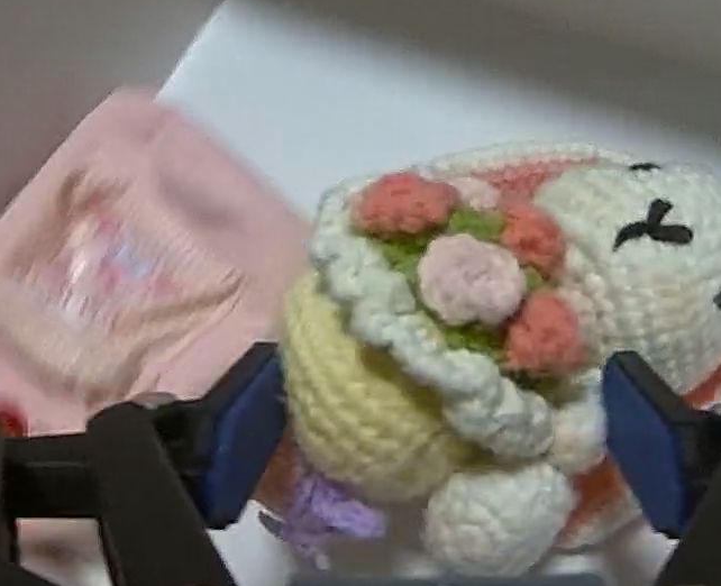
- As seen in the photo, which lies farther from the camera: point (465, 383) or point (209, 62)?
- point (209, 62)
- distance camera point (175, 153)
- ~21.3cm
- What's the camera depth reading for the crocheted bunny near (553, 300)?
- ~12.8cm
